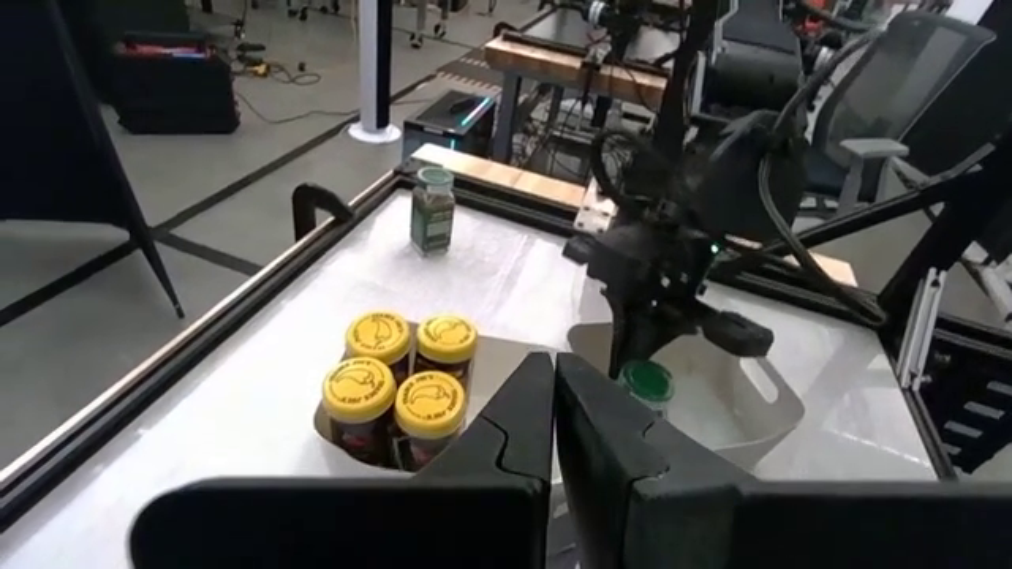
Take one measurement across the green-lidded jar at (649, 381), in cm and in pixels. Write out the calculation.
Real size ≈ 4.3 cm
Endpoints: (625, 363), (670, 398)
Size in the image = √((670 - 625)² + (398 - 363)²) = 57 px
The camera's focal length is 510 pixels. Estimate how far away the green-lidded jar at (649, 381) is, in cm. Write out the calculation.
Depth = focal length × real size / size in the image = 510 × 4.3 / 57 = 38.5 cm
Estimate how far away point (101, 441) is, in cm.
40.9
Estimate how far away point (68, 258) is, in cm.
177.6
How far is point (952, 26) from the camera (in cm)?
183.2
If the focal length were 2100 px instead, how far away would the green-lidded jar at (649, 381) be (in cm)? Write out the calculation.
Depth = focal length × real size / size in the image = 2100 × 4.3 / 57 = 158.4 cm
